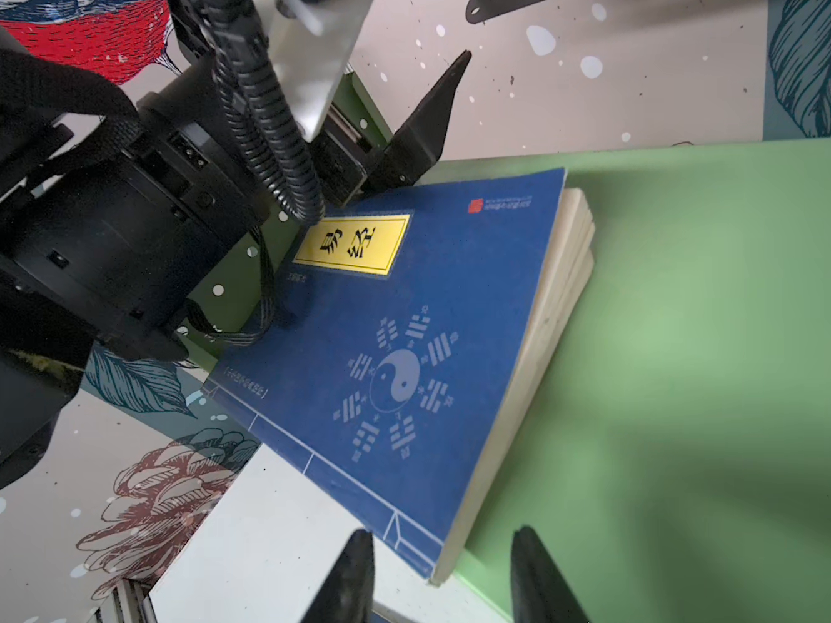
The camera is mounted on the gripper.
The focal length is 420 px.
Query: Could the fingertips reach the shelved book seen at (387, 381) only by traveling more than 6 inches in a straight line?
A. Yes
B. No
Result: B. No
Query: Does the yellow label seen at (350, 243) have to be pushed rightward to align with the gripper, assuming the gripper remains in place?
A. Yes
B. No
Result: A. Yes
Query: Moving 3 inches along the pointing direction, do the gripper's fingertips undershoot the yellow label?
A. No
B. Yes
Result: B. Yes
